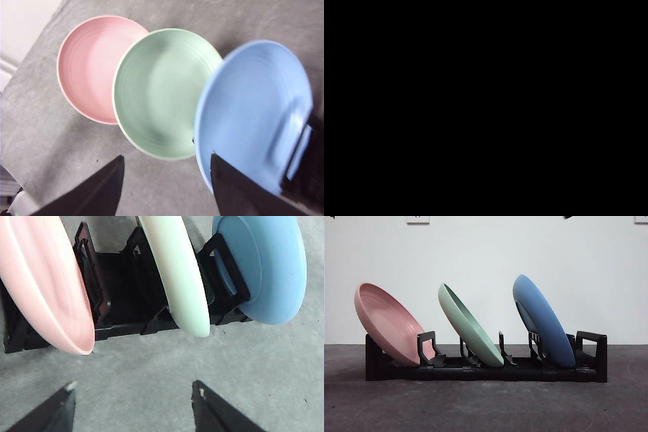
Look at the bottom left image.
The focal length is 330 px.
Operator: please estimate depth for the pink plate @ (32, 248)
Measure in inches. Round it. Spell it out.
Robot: twelve inches
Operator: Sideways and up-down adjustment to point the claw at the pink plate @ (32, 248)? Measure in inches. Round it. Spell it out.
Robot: left by four inches; up by one inch
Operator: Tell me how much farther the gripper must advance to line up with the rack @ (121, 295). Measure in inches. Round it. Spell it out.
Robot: eleven inches
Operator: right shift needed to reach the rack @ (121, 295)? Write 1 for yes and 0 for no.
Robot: 0
